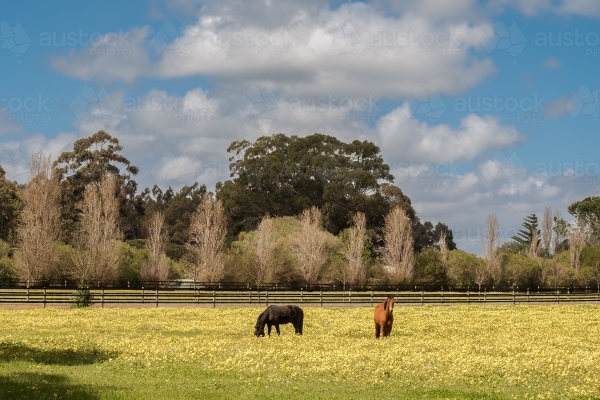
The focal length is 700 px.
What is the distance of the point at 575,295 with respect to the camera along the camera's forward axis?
6106cm

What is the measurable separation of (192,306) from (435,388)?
31129 mm

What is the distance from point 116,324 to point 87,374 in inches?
563

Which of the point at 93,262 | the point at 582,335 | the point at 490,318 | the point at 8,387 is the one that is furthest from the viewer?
the point at 93,262

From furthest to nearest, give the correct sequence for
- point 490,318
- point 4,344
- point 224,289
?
point 224,289 > point 490,318 > point 4,344

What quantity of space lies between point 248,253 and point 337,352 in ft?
180

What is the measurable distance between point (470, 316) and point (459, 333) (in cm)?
1052

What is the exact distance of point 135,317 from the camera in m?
35.5

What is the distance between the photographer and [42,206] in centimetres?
6481

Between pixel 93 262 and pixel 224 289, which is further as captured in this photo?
pixel 93 262

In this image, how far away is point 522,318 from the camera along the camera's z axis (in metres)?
39.1

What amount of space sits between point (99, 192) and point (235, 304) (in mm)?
32127

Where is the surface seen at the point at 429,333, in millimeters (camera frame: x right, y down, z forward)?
(5485, 5650, 29375)

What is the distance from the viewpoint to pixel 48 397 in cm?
1410

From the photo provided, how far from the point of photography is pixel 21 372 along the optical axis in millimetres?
16812

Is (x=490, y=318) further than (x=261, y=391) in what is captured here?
Yes

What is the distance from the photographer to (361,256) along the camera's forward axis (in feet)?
256

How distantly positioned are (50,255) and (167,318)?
32.7 m

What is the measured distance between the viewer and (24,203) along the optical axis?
233 ft

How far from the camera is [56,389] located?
14734 mm

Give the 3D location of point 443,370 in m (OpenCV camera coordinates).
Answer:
(3.73, 4.44, 18.06)

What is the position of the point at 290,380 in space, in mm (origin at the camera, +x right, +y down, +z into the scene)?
(-224, 4340, 16719)
